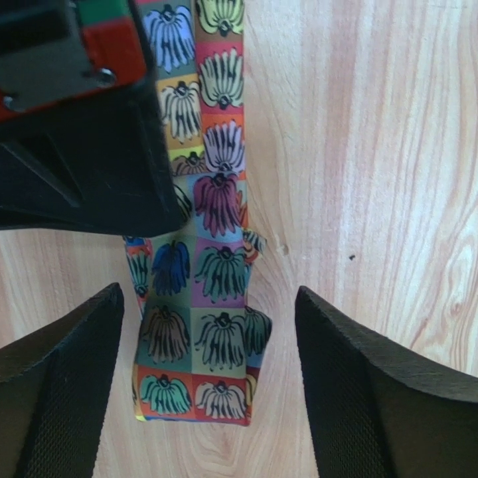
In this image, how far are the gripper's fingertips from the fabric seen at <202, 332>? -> 2.0cm
